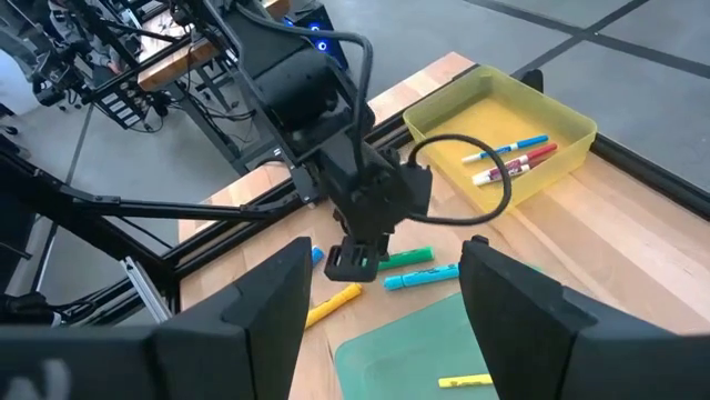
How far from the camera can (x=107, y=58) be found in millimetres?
1709

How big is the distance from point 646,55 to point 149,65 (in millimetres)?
2413

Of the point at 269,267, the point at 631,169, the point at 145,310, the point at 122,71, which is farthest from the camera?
the point at 122,71

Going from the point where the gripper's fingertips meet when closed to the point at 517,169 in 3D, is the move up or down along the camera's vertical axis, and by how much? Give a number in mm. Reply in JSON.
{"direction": "up", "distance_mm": 62}

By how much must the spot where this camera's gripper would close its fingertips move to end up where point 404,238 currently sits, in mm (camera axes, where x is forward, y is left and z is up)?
(455, -69, -45)

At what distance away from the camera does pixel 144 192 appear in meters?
2.453

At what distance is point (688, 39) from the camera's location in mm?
1782

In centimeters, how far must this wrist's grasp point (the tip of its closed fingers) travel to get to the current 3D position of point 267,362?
5.2

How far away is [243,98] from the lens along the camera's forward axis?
8.680 ft

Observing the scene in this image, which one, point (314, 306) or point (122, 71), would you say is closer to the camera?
point (314, 306)

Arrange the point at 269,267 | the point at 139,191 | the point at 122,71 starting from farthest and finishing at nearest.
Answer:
1. the point at 139,191
2. the point at 122,71
3. the point at 269,267

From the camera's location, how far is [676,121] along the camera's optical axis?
152.3 cm

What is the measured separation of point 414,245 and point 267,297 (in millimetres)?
497

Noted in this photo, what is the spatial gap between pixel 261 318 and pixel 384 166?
0.235 metres

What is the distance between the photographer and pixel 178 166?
99.34 inches

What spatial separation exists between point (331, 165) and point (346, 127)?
0.036m

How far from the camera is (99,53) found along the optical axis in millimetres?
1702

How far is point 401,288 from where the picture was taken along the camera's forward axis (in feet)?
1.675

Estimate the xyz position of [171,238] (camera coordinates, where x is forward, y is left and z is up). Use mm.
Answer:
(776, 394, -88)

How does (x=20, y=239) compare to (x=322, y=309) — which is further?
(x=20, y=239)

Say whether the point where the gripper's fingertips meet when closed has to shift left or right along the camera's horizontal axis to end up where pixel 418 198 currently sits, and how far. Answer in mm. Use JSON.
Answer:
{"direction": "right", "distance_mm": 52}

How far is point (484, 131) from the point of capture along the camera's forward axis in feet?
2.097

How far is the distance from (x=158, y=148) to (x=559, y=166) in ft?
9.732

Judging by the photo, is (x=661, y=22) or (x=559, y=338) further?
(x=661, y=22)

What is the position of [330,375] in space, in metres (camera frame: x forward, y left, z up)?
(0.468, 0.031, -0.231)

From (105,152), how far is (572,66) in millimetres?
3586

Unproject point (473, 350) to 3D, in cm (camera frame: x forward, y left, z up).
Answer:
(42.7, -14.3, -18.2)
